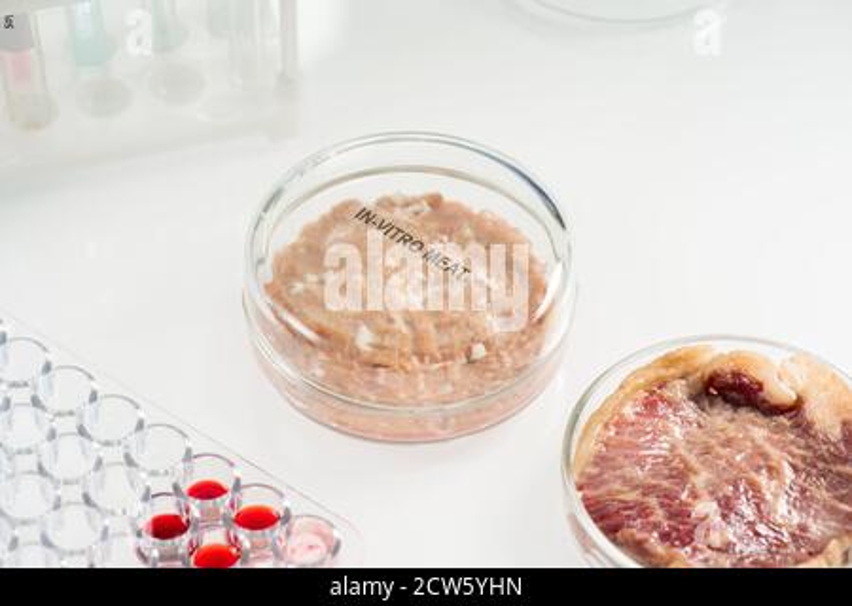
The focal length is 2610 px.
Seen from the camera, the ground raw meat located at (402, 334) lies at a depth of 467 millimeters.
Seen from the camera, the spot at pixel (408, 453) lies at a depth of 467 millimeters.
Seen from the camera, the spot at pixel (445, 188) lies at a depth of 500 millimeters.
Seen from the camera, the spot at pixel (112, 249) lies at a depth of 495 millimeters.
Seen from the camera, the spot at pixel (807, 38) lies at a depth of 549 millimeters.
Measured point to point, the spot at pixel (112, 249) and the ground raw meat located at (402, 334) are 64 millimeters apart.
